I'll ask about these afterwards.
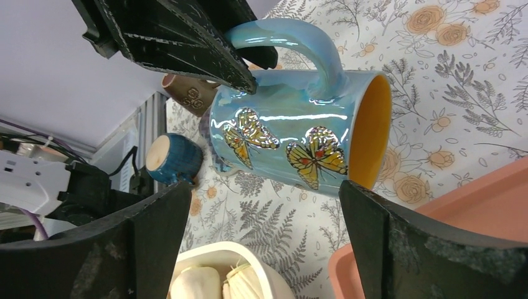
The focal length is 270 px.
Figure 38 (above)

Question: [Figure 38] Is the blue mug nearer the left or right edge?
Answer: left

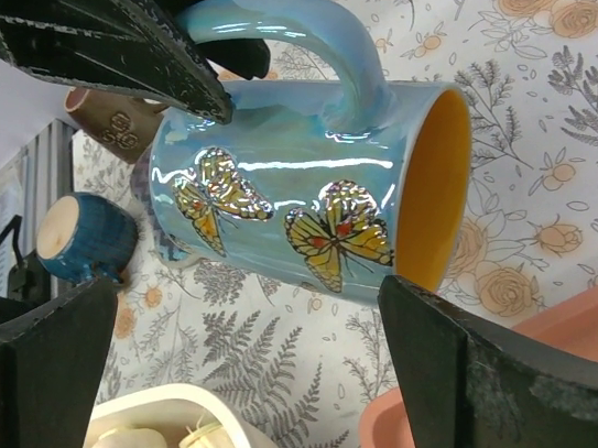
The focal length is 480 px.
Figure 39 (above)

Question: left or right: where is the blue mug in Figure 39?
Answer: left

